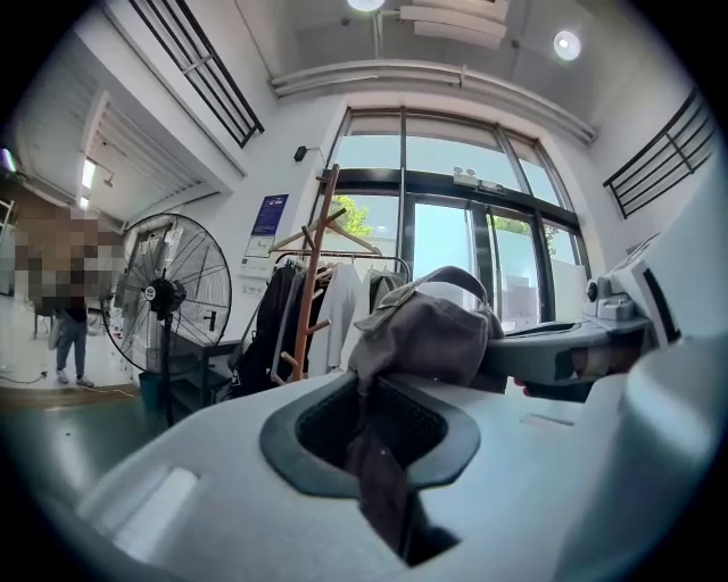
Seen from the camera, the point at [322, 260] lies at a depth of one hundred eighteen centimetres.
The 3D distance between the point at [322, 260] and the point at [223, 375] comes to one hundred twenty-four centimetres.
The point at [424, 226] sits one hundred fifty-five centimetres from the camera.
